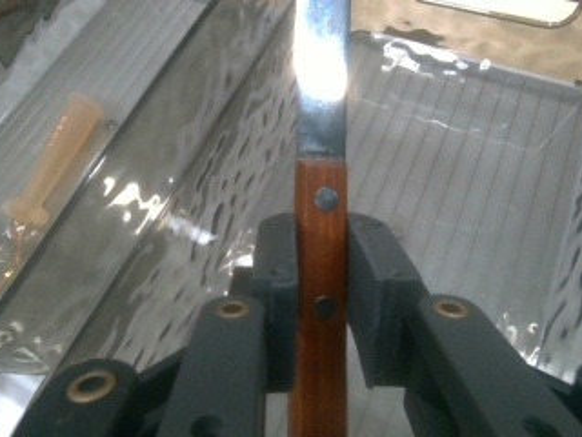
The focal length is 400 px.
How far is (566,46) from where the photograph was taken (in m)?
0.216

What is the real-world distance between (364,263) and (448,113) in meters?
0.184

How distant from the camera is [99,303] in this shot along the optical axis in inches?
4.75

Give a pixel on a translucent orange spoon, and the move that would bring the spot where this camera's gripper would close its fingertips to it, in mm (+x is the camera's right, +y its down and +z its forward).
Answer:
(44, 182), offset (-146, -27, 108)

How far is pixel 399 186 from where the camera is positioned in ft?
0.697

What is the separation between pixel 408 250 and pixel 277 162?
0.084m

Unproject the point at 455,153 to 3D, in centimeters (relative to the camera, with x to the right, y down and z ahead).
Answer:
(9.0, -3.5, 21.8)

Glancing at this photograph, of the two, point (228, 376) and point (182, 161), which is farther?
point (182, 161)

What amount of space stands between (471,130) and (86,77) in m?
0.248

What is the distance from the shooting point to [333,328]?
0.084 meters

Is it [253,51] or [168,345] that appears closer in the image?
[168,345]

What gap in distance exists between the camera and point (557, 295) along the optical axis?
17.7 cm

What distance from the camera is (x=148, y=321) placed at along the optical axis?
0.495ft

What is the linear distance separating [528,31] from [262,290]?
231 millimetres

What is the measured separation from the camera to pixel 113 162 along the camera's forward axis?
0.487 feet

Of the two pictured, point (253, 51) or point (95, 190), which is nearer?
point (95, 190)

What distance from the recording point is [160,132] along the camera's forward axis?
0.169 meters

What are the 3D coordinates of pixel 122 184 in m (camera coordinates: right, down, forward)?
(-0.068, -0.013, 0.158)

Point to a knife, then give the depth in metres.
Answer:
[319, 210], 0.084 metres
